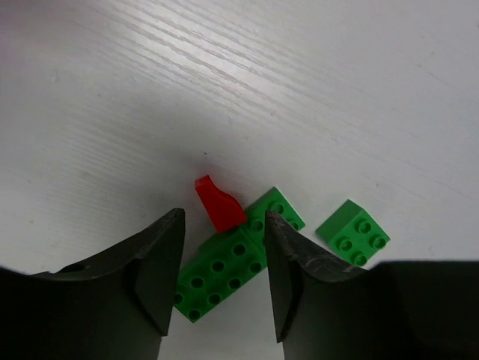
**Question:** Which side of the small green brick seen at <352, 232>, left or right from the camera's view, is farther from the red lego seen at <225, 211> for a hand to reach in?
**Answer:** Right.

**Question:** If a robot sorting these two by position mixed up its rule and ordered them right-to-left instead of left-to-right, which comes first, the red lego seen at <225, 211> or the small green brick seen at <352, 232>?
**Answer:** The small green brick.

